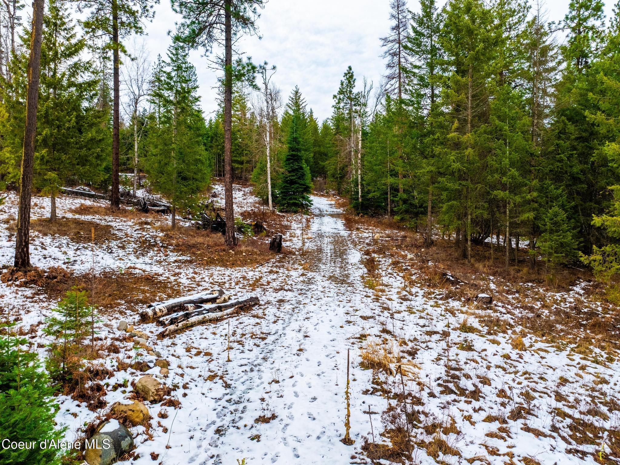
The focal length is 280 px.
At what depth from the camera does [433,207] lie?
1960 cm

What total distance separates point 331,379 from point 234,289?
547cm

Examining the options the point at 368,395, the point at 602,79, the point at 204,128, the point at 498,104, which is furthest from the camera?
the point at 204,128

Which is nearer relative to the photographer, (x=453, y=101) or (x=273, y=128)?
(x=453, y=101)

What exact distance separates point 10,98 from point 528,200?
2355 centimetres

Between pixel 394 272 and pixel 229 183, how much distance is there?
930cm

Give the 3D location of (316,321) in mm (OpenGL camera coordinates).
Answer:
(169, -2479, -7680)

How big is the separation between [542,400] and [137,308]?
9.33 meters

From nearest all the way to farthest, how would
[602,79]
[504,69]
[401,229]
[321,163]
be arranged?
[602,79] < [504,69] < [401,229] < [321,163]

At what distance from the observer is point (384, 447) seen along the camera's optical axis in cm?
380

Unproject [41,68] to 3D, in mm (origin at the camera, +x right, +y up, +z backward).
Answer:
(-12036, 7380, -12364)

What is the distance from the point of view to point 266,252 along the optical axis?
49.5 feet

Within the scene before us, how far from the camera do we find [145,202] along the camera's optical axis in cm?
2110

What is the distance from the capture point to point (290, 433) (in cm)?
406

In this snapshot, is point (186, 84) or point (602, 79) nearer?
point (602, 79)

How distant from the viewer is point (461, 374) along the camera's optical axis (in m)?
5.66

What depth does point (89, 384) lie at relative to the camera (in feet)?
14.0

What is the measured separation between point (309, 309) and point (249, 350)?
8.69ft

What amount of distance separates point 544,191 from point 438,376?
12.3 meters

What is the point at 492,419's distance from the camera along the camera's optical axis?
4479 millimetres

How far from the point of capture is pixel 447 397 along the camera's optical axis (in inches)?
194

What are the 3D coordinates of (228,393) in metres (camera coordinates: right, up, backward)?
(-1.44, -2.84, -4.87)
